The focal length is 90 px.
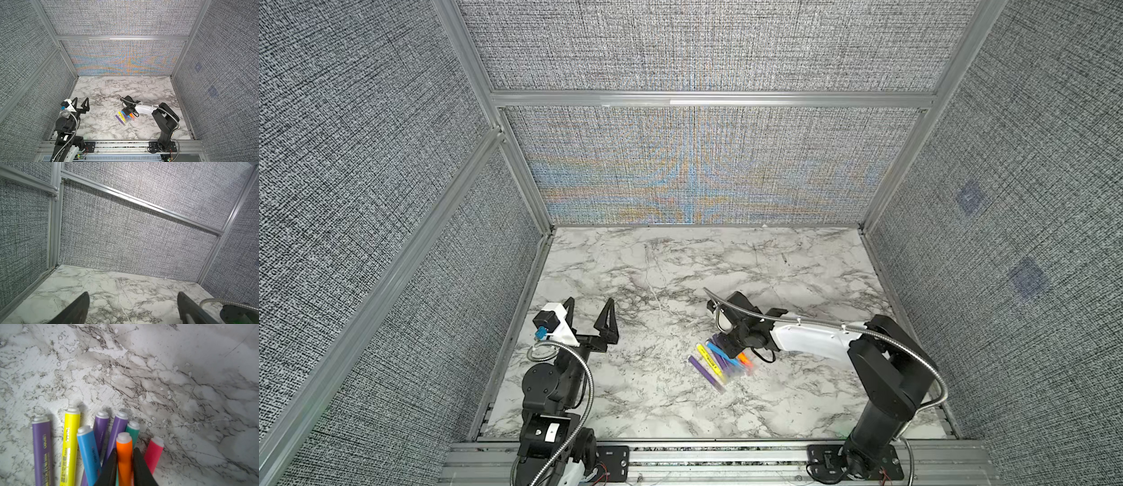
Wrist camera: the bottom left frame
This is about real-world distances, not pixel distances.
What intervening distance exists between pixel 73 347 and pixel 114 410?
0.090 m

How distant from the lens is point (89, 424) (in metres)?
0.114

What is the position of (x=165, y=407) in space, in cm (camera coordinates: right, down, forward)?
(4.9, 0.6, 11.2)

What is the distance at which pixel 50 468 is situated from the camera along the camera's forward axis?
0.111 m

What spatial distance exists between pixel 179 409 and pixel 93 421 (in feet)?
0.353

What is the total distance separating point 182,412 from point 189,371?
0.162ft

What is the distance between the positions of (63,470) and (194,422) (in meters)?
0.163

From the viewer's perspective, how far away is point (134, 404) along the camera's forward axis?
0.371 ft

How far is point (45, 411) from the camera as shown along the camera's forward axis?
0.115 m

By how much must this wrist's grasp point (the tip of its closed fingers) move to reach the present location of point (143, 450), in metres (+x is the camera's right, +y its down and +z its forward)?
(0.021, 0.005, 0.018)

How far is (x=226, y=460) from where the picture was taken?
0.365ft

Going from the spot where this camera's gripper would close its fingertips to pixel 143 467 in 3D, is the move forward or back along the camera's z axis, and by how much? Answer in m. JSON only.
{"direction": "back", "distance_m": 0.028}

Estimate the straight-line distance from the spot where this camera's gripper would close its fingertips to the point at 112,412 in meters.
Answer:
0.047

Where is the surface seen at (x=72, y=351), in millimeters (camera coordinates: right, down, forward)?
(-68, -60, 114)

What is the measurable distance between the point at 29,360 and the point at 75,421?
0.319 feet

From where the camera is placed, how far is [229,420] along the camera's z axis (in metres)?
0.111

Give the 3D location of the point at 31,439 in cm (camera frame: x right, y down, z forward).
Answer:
(-12.1, 4.4, 11.6)

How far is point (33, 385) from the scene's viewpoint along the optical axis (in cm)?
11.5

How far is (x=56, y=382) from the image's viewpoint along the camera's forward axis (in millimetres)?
114

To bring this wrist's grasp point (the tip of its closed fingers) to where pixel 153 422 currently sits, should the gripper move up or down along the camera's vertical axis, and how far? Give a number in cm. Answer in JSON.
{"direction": "up", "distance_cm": 2.8}

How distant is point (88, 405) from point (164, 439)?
0.340 ft

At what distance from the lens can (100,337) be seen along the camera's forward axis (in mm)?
113
